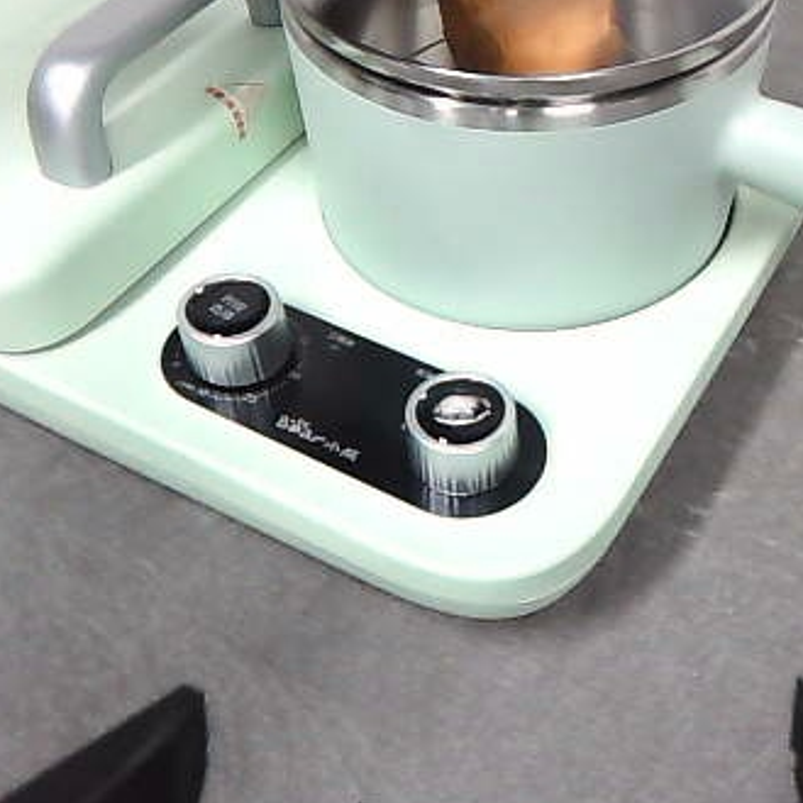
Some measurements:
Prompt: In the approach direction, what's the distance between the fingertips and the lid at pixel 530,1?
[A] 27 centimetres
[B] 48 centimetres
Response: A

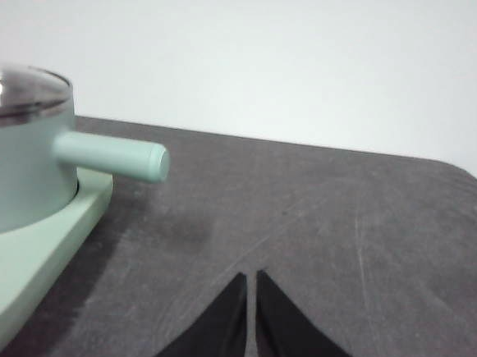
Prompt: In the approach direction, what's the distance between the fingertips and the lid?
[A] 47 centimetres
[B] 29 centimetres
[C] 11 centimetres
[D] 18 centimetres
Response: D

